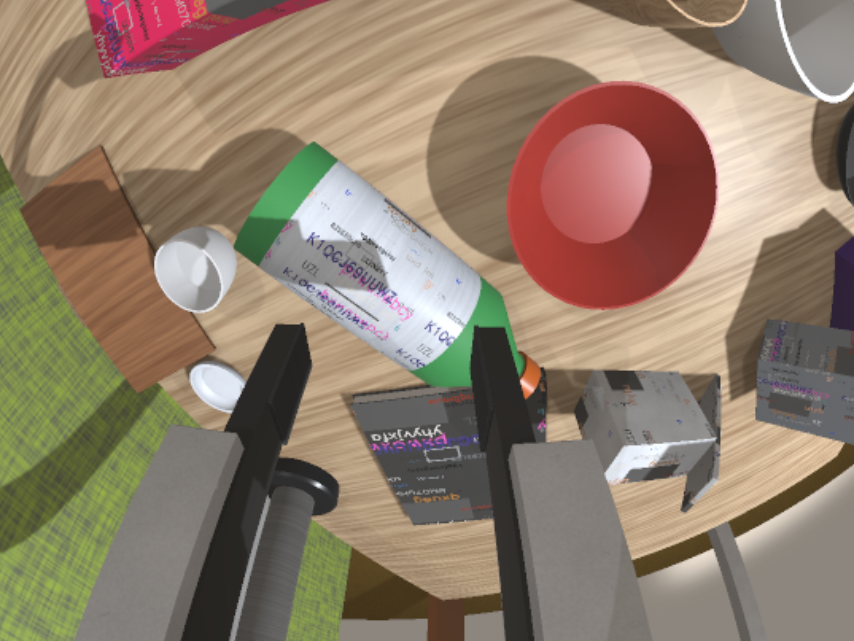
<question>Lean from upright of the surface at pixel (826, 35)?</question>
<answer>around 7°</answer>
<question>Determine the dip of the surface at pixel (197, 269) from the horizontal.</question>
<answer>around 0°</answer>
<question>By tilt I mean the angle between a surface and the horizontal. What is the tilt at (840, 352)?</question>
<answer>around 90°</answer>
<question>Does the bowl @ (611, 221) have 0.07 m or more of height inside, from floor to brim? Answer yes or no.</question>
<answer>no</answer>
